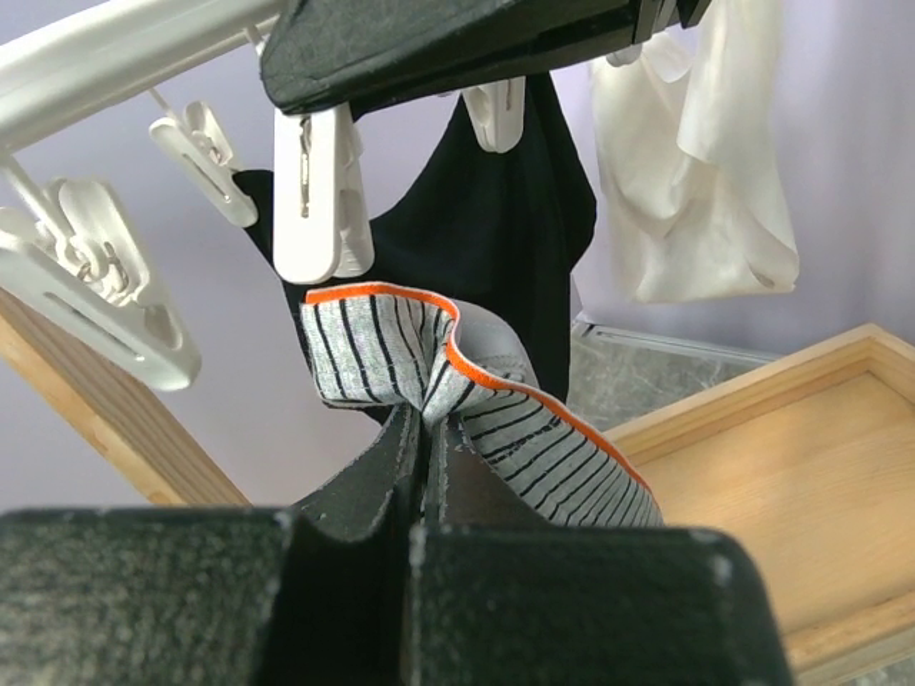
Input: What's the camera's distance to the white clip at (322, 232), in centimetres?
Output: 12.7
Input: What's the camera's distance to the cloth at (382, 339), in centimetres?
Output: 13.1
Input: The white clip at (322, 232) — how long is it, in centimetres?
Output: 3.7
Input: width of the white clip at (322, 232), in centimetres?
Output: 2.1
